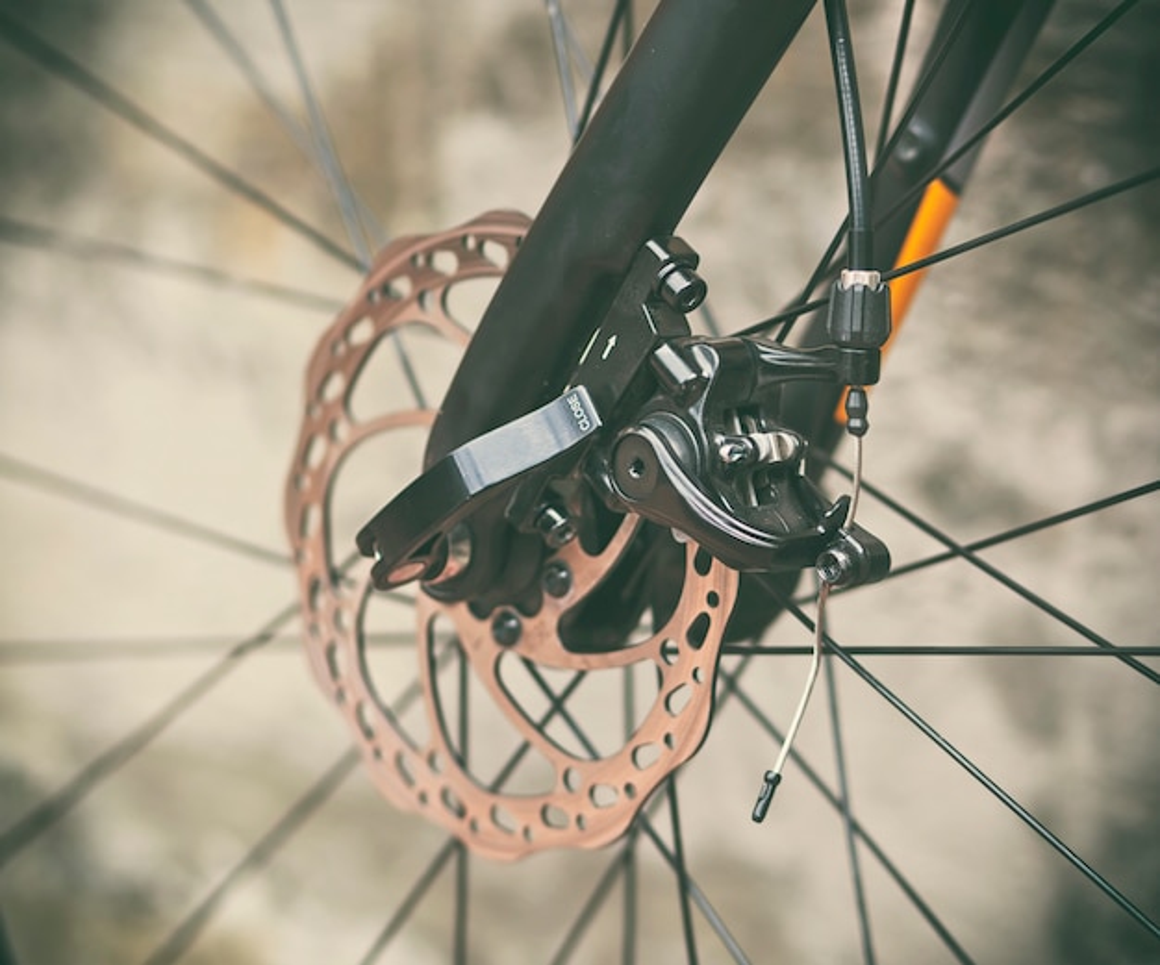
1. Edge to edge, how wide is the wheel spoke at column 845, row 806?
2 mm
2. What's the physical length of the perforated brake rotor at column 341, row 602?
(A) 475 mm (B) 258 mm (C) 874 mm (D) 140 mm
(D)
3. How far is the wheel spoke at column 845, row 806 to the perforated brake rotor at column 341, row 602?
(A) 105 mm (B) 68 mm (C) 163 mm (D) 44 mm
(C)
